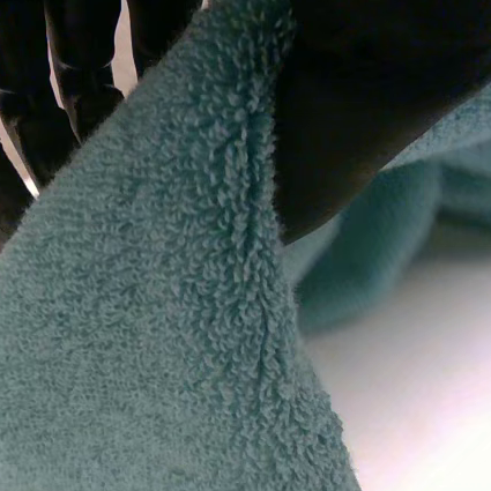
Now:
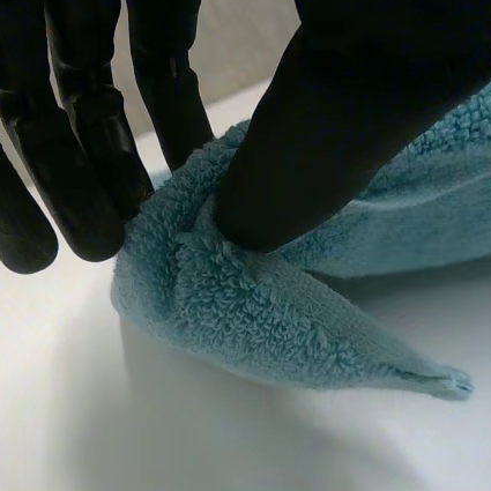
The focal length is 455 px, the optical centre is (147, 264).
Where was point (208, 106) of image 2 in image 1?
hidden
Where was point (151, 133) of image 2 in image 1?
hidden
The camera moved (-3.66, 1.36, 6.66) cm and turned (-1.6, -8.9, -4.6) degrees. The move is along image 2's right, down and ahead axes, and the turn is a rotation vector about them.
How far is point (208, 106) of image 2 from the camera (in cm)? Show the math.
Match in image 1: hidden, so can't triangulate
Depth ≈ 63.9 cm
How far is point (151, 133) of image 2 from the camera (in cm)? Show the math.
Match in image 1: hidden, so can't triangulate
Depth ≈ 64.3 cm
